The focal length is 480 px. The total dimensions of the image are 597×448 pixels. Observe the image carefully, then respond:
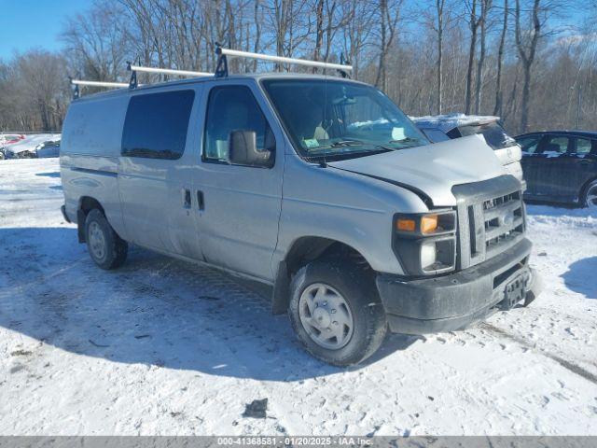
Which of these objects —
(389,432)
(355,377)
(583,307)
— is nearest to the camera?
(389,432)

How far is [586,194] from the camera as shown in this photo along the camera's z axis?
9.48m

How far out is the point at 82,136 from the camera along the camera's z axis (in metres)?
6.20

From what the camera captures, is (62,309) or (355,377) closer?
(355,377)

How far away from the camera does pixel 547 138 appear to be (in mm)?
10398

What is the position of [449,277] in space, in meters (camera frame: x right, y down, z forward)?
(1.01, 0.36, 3.22)

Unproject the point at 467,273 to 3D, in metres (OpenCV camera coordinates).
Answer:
(1.16, 0.34, 3.28)

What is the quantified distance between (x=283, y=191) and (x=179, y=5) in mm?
24430

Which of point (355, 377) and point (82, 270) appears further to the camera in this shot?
point (82, 270)

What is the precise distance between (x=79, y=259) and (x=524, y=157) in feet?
29.8

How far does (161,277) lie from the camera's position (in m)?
5.90

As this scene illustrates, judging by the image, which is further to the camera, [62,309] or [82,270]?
[82,270]

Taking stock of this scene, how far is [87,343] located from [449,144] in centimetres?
354

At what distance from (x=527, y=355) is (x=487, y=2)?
19979mm

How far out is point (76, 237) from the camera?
26.6 ft

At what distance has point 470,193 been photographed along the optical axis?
330cm

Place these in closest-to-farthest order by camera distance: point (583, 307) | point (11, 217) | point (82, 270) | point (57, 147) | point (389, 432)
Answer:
point (389, 432) → point (583, 307) → point (82, 270) → point (11, 217) → point (57, 147)

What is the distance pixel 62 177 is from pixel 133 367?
4183 mm

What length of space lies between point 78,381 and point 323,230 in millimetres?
2146

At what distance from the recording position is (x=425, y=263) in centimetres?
315

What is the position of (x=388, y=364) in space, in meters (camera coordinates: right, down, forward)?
(0.70, 1.09, 3.72)

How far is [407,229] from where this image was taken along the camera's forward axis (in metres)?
3.08

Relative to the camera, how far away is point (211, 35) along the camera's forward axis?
76.2 ft
